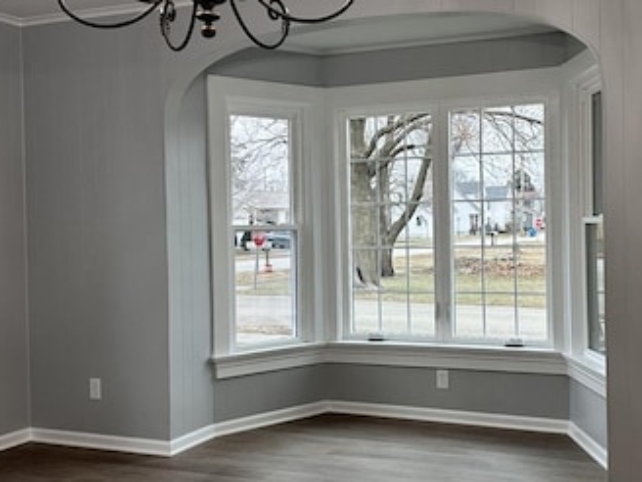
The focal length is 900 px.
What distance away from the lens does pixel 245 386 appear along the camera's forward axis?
5595mm

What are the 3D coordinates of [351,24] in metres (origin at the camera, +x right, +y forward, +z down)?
(0.17, 4.88, -1.18)

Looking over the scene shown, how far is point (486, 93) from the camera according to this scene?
5.52m

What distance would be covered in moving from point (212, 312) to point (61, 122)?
1428 millimetres

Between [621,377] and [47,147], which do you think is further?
[47,147]

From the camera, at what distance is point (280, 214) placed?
5.85m

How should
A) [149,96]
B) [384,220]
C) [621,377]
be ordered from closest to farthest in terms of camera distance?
[621,377] < [149,96] < [384,220]

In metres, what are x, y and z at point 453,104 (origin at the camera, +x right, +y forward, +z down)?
(0.84, 5.65, -0.86)

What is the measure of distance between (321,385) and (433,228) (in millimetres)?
1303

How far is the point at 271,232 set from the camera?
19.0ft

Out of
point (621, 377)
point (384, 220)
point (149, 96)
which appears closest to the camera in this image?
point (621, 377)

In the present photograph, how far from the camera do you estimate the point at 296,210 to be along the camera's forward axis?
19.4ft

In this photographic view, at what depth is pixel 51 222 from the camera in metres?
5.37

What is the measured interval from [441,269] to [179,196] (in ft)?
5.76

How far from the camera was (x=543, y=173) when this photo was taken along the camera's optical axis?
5.40 metres

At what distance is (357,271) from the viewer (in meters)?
6.04

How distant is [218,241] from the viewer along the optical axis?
5.44 metres

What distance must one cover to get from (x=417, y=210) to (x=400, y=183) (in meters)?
0.22

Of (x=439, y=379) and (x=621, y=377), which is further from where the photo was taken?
(x=439, y=379)

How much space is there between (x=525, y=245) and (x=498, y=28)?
4.36 feet

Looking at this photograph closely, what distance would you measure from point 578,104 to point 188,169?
7.51 feet

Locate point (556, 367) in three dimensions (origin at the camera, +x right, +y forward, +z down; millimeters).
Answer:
(1408, 5305, 753)
